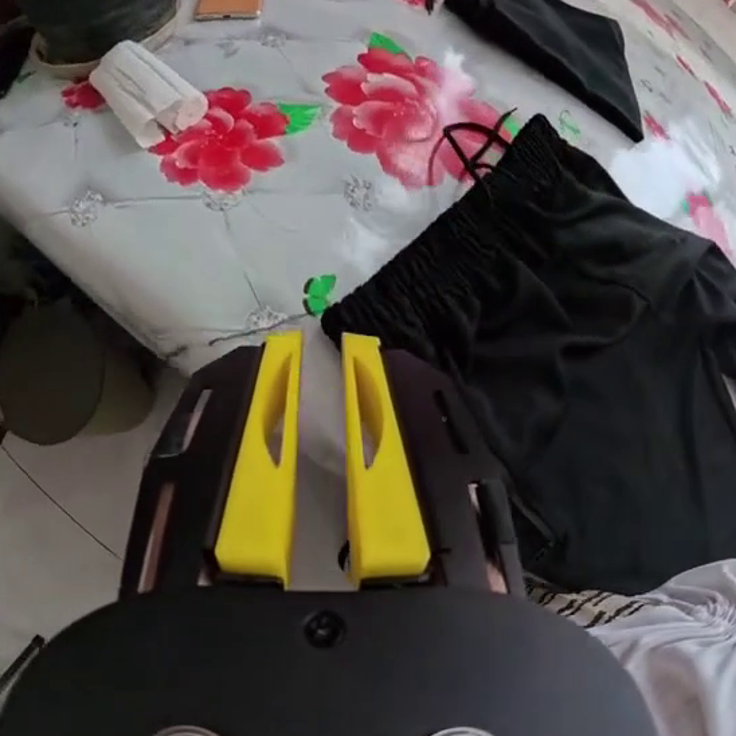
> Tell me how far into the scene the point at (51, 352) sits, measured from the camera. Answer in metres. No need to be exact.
0.66
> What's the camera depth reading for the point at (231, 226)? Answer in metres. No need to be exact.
0.30
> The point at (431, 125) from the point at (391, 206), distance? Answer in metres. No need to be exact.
0.13
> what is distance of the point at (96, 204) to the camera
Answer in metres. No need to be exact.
0.27
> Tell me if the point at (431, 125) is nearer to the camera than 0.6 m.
Yes
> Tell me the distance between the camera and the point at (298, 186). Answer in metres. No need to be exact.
0.32
